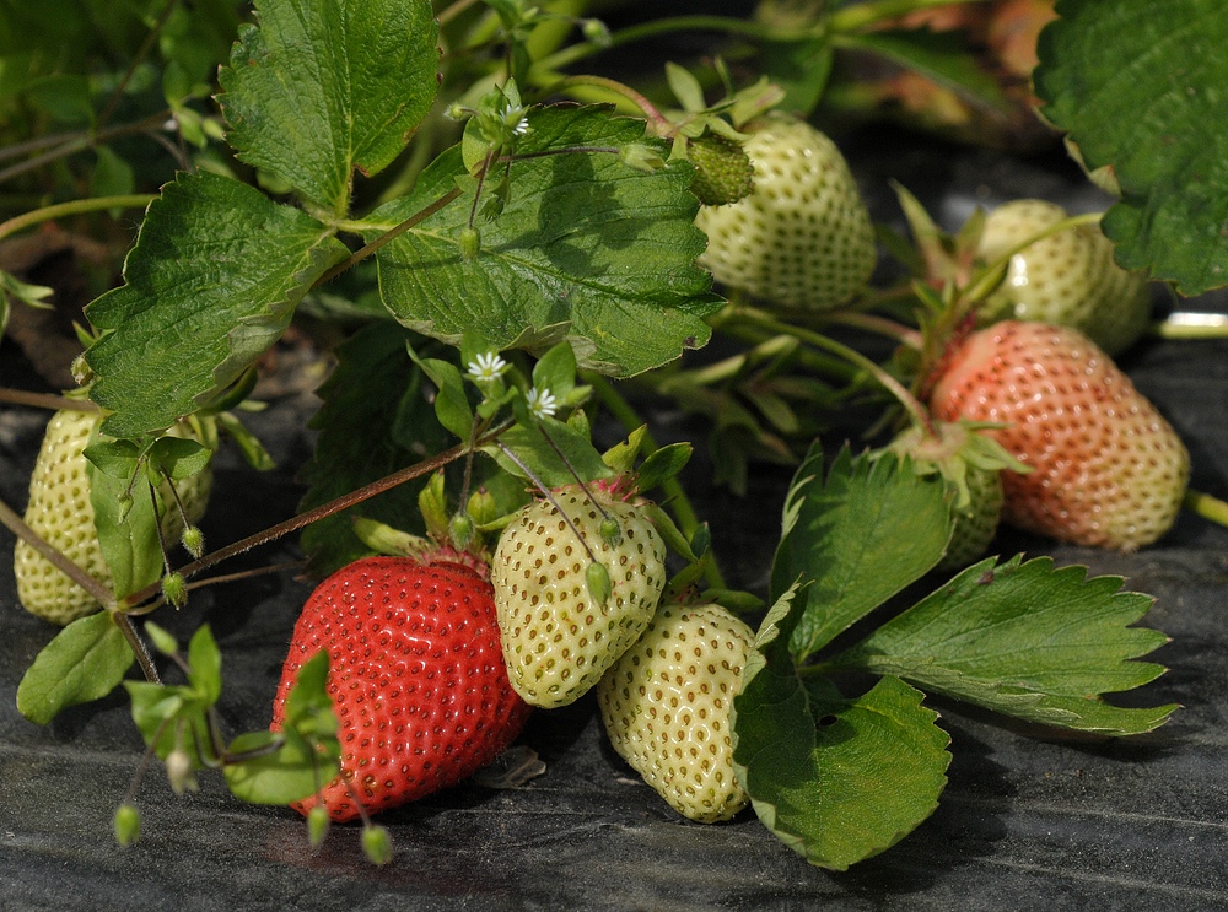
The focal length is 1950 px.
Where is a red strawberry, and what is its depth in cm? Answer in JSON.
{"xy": [405, 680], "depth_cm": 29.1}
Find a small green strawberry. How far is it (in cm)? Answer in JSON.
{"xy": [574, 591], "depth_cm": 28.5}
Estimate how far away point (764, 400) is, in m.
0.372
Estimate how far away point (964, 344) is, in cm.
37.1
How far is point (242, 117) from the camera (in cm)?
30.6
